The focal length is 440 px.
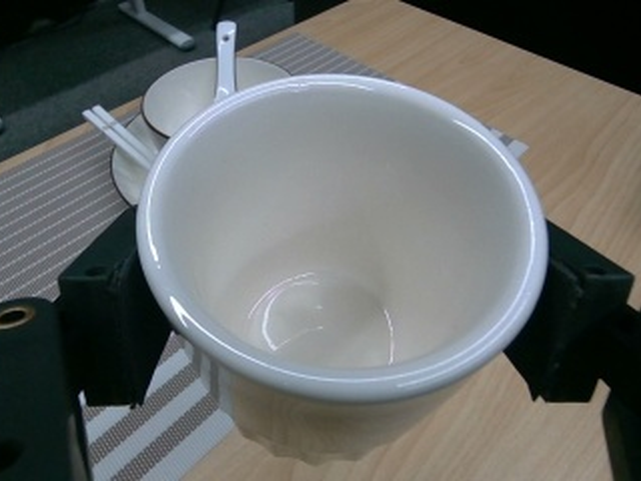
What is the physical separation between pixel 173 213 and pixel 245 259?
0.04m

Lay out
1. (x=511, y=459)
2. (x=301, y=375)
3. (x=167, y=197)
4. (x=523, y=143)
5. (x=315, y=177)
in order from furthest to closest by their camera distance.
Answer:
(x=523, y=143)
(x=511, y=459)
(x=315, y=177)
(x=167, y=197)
(x=301, y=375)

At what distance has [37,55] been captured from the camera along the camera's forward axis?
1783 mm

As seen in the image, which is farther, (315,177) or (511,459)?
(511,459)

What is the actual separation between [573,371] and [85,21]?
2459mm

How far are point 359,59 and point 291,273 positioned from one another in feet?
1.37

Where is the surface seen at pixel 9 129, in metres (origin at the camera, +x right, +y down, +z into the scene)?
(-1.109, -0.396, 1.481)

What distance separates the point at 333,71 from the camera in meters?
0.47

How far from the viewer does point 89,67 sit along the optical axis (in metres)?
1.74

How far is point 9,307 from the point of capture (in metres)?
0.07

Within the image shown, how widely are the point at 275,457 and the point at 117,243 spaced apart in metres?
0.19

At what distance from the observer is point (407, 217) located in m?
0.11

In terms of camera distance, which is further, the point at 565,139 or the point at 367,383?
the point at 565,139

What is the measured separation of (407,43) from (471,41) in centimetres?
7.7

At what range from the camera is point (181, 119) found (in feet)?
1.09

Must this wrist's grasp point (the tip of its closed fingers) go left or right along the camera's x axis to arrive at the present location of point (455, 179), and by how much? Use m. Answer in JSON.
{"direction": "right", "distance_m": 0.031}

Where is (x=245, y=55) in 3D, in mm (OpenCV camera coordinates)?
(-85, -209, 486)

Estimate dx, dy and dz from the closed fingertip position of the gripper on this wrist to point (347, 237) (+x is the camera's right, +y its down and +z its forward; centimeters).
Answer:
(0.8, 0.4, 1.8)

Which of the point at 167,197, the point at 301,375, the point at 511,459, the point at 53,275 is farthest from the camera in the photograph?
the point at 53,275

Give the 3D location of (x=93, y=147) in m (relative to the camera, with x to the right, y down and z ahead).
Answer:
(-0.207, -0.085, 0.384)

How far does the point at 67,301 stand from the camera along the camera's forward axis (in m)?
0.07

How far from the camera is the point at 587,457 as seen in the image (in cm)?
24.1

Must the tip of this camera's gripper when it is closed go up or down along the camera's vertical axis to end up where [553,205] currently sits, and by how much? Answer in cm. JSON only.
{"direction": "up", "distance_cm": 2.4}

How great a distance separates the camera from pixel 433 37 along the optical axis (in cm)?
52.6

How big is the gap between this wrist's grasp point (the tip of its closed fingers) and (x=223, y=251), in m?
0.03

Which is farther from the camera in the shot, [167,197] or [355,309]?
[355,309]

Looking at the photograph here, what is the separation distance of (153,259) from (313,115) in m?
0.05
